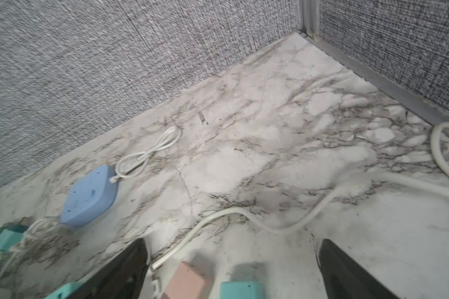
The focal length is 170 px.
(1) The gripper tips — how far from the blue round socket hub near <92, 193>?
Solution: Roughly 36.6 centimeters
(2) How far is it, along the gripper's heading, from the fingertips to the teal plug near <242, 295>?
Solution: Roughly 3.1 centimeters
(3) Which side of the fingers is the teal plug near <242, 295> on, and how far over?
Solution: Right 0.6 centimeters
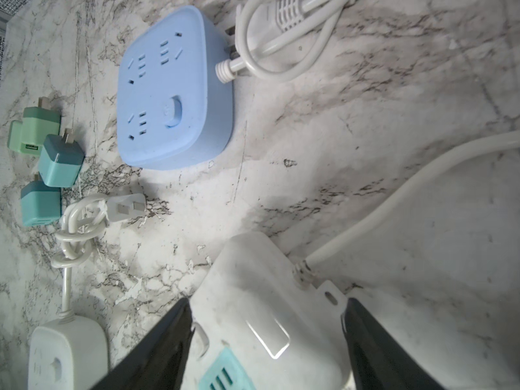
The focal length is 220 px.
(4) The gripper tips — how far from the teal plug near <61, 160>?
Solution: Roughly 28.7 centimeters
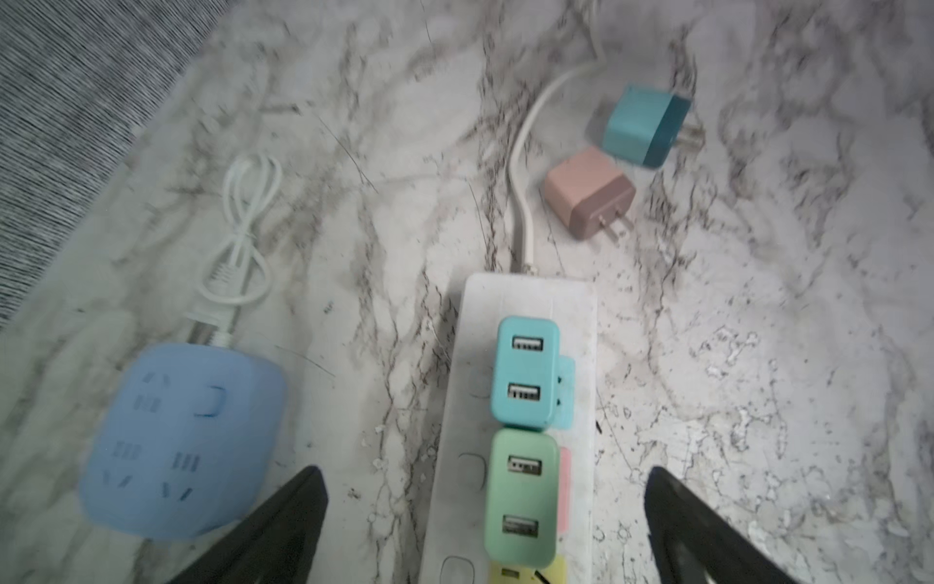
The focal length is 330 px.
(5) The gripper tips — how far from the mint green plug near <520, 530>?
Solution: Roughly 3.2 centimeters
